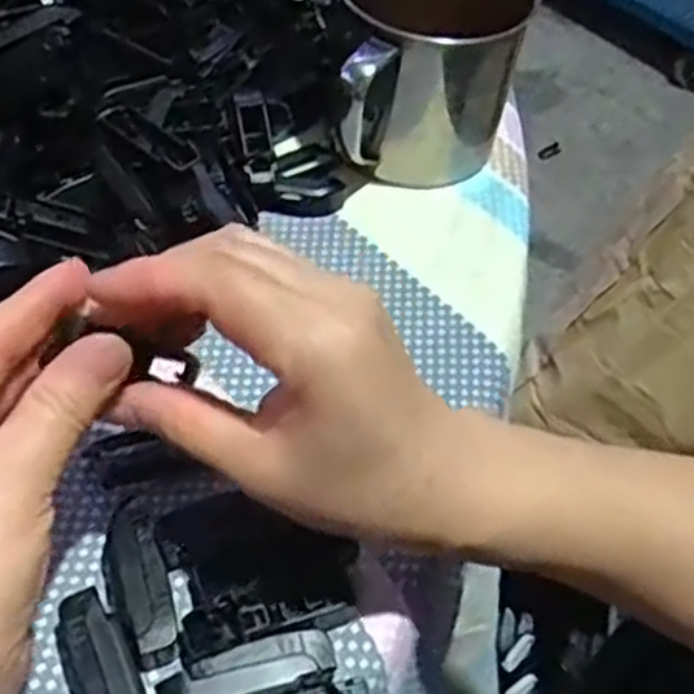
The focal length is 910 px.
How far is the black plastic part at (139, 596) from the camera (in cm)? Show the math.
Edge pixels: (123, 505), (153, 670)
True size ≈ 5.6 cm
Apparent size = √((153 - 123)² + (670 - 505)²) = 168 px
Depth = focal length × true size / apparent size = 910 × 5.6 / 168 = 30.3 cm
